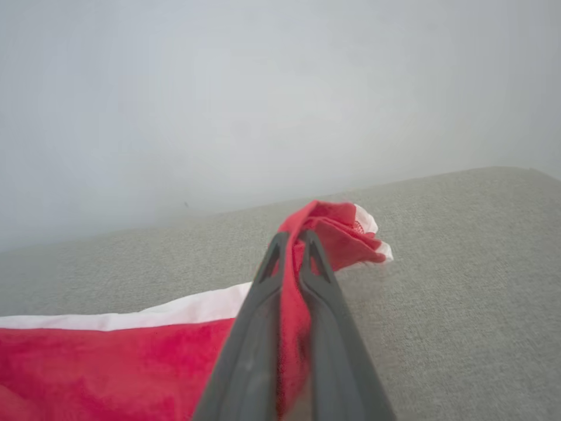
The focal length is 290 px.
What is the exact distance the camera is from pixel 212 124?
1.529 feet

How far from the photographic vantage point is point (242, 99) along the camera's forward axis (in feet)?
1.44

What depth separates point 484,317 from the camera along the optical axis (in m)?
0.16

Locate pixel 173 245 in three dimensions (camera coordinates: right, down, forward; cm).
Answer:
(-9.6, 3.2, 26.7)

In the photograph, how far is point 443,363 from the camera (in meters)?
0.14

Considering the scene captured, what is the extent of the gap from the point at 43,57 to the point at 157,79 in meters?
0.16

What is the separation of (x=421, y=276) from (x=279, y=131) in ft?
1.10

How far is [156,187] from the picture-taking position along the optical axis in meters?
0.54

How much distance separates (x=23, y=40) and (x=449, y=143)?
634 millimetres

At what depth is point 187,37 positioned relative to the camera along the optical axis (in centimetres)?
40.1

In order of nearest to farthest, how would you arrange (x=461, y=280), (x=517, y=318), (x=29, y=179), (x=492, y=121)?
(x=517, y=318) → (x=461, y=280) → (x=492, y=121) → (x=29, y=179)

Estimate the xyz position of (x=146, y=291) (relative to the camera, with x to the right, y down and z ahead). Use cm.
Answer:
(-10.1, 6.2, 22.2)

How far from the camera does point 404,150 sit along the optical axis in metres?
0.46

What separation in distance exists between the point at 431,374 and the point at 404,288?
0.06 metres

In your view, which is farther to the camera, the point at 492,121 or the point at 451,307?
the point at 492,121

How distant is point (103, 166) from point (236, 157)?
234mm

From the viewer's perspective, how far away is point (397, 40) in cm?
38.0

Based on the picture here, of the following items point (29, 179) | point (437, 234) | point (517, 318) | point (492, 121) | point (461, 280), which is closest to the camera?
point (517, 318)

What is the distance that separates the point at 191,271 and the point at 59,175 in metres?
0.45

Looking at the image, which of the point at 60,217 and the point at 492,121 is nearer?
the point at 492,121

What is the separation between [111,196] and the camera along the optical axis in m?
0.56

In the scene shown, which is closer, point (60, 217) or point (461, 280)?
point (461, 280)

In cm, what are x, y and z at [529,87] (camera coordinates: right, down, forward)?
(36.4, -18.2, 39.2)
